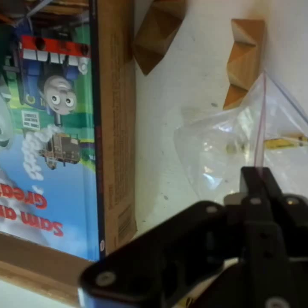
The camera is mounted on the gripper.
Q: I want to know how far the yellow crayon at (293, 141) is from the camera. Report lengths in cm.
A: 22.8
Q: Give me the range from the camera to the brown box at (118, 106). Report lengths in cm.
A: 25.1
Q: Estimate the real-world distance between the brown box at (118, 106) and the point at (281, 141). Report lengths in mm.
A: 129
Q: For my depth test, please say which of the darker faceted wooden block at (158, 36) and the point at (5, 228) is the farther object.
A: point at (5, 228)
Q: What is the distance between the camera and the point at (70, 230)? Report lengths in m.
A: 0.282
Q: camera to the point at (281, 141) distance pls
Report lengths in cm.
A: 23.1
